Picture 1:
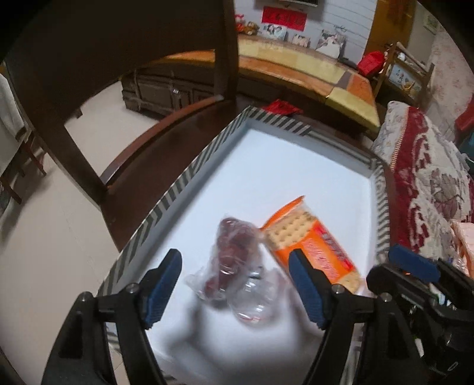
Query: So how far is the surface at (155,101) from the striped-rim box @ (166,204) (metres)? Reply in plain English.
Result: 0.971 meters
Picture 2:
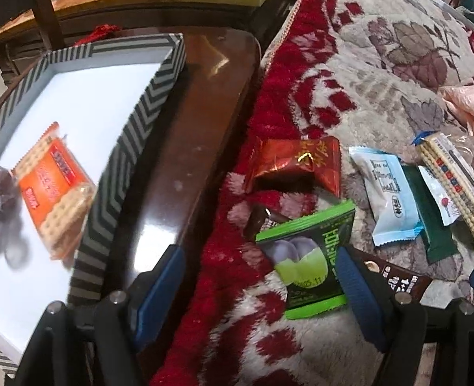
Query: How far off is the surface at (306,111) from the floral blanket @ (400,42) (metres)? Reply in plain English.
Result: Roughly 0.270 meters in a straight line.
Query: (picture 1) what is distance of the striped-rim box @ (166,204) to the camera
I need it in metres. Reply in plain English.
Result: I'd say 0.162 meters.
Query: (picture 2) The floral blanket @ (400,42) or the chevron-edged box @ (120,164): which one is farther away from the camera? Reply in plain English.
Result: That would be the floral blanket.
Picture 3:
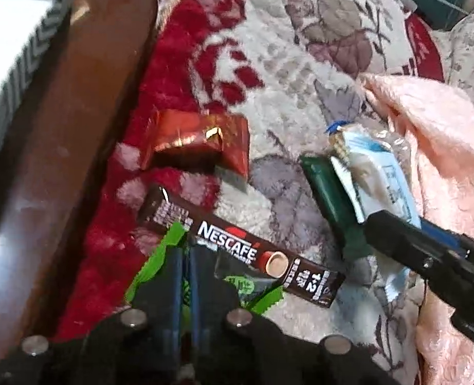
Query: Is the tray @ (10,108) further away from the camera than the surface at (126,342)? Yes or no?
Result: Yes.
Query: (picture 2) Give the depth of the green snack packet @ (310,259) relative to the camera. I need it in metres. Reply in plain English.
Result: The depth is 0.124 meters.
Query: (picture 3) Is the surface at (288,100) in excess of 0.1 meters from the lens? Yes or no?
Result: Yes.
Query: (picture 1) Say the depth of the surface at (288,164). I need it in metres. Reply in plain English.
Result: 0.233 meters or so.
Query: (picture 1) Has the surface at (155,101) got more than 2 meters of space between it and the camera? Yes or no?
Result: No.
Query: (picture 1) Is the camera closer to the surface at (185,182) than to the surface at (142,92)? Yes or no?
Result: Yes.
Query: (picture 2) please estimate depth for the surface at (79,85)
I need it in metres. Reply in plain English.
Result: Roughly 0.227 meters from the viewpoint.
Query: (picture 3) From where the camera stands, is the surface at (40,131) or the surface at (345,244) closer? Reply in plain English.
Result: The nearer one is the surface at (40,131).
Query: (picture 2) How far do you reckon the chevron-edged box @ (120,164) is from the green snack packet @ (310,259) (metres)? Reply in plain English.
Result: I'd say 0.131 meters.
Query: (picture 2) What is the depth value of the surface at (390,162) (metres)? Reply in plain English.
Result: About 0.167 meters from the camera.
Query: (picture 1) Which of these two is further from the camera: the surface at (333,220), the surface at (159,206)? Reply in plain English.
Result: The surface at (333,220) is further.
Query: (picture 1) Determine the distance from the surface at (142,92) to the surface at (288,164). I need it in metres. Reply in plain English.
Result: I get 1.077 meters.
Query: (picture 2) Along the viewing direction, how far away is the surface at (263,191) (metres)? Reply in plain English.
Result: I'd say 0.178 meters.
